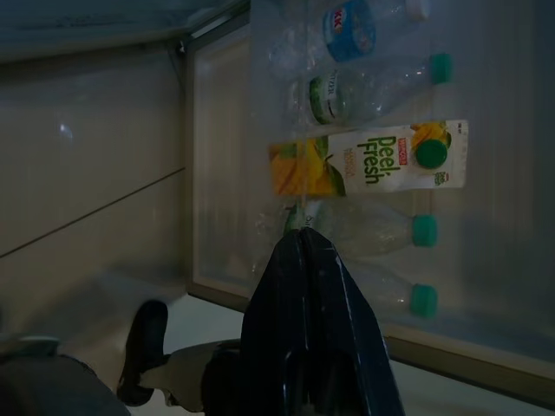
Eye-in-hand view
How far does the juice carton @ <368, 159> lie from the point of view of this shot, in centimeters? Roughly 36.1 cm.
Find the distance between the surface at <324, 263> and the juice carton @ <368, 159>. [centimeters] Roughly 29.6 cm.
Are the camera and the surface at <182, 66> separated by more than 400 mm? Yes.
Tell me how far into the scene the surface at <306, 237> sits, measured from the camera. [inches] Roughly 3.8 in.
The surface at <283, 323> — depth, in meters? Roughly 0.069 m.
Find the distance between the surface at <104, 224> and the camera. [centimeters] Roughly 64.0 cm.
